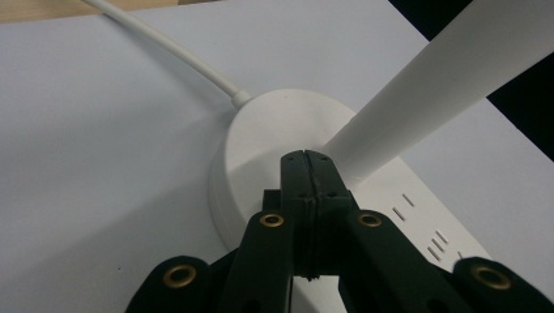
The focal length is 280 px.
[INFO] the spot at (x=20, y=200) depth (from camera): 0.102 m
[INFO] sensor-to-spot at (x=531, y=172) distance: 0.288 m
[INFO] the spot at (x=446, y=110)/the spot at (x=255, y=189) farther from lens: The spot at (x=255, y=189)
